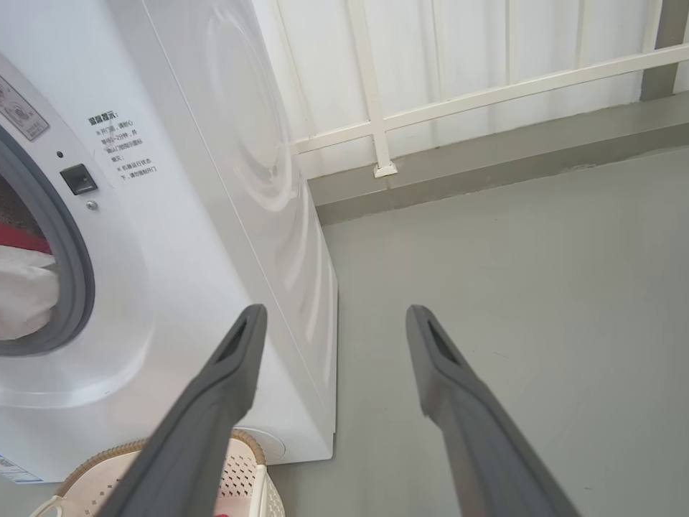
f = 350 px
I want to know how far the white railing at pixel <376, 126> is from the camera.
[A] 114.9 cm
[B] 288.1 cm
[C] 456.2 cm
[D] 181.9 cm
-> A
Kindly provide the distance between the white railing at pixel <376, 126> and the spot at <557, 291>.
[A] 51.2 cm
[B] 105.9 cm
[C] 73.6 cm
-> C
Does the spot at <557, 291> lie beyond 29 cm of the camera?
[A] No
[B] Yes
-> B
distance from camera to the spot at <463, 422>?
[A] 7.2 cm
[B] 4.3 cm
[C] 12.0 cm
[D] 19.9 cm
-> A
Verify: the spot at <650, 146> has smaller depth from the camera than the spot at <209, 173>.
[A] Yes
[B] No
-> B
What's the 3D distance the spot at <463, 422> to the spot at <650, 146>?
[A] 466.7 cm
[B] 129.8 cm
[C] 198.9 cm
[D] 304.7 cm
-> B
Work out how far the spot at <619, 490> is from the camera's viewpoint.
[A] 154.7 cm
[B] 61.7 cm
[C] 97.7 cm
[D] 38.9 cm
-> D
